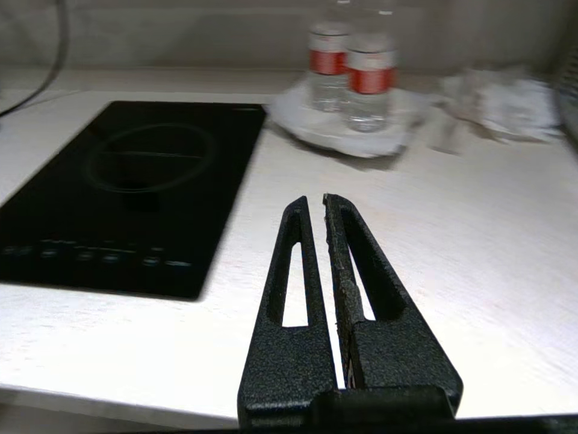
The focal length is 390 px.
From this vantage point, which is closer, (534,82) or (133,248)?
(133,248)

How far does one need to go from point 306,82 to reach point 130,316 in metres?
0.43

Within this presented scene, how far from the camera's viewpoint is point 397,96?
602 millimetres

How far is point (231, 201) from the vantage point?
1.617 ft

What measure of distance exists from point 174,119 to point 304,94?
0.738 feet

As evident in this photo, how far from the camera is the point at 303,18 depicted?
2.139ft

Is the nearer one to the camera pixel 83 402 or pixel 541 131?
pixel 83 402

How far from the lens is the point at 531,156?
1.802ft

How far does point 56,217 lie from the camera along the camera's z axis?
0.48m

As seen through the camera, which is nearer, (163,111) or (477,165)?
(477,165)

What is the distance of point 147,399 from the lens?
0.32 meters

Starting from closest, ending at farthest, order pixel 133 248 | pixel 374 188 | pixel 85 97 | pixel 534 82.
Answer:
pixel 133 248
pixel 374 188
pixel 534 82
pixel 85 97

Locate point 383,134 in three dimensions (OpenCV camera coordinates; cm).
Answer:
(13.1, -11.5, 54.0)

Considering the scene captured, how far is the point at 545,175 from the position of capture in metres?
0.52

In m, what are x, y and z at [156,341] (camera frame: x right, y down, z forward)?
(-0.121, 0.114, 0.355)

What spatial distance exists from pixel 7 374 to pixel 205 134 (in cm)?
40.4

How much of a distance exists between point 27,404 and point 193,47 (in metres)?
0.61

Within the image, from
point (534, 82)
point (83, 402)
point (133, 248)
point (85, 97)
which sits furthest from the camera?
point (85, 97)

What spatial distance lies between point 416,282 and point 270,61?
1.639 feet

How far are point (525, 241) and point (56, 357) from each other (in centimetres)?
49.0

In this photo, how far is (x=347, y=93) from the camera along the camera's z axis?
1.783ft

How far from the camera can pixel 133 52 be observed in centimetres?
73.2

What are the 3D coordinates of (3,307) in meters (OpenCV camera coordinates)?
(-0.287, 0.090, 0.389)
